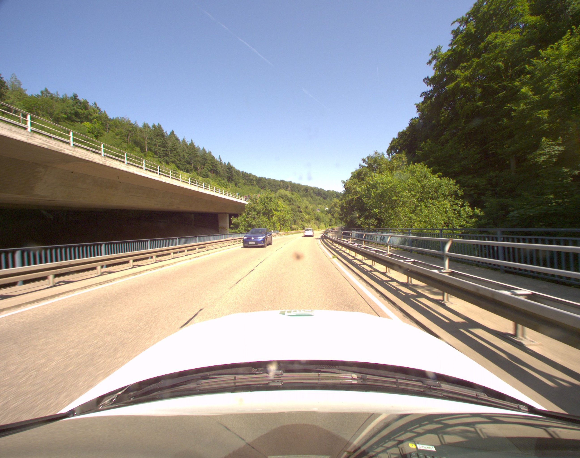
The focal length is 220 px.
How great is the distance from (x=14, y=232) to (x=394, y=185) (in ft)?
200

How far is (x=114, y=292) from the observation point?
5.26 meters

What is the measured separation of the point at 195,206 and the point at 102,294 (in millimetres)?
40839

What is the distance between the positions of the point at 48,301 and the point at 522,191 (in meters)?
14.5

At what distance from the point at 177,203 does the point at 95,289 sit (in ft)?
113

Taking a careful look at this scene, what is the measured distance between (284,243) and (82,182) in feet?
62.9

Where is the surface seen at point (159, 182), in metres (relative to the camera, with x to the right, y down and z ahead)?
(-15.95, -5.30, 25.65)

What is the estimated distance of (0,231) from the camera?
125 feet

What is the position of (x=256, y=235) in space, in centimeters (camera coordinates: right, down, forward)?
(-316, 67, 1826)

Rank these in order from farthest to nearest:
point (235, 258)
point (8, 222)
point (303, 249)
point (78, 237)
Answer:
1. point (8, 222)
2. point (78, 237)
3. point (303, 249)
4. point (235, 258)

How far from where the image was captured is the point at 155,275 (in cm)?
710

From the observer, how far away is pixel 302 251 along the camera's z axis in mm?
14026

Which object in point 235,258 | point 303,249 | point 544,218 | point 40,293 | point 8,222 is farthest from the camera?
point 8,222

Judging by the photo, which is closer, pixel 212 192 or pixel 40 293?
pixel 40 293

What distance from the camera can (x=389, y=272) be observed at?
21.9 feet

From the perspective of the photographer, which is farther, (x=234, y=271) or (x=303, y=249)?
(x=303, y=249)

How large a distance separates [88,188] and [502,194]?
4700cm

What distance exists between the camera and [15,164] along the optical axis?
1477 centimetres

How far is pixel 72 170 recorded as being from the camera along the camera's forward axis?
18327 mm

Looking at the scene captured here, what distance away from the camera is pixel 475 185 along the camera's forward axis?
35.2 meters

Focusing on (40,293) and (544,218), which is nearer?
(40,293)

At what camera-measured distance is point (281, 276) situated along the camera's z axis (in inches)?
273

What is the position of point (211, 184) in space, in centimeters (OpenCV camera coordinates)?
(-1498, -763, 3919)
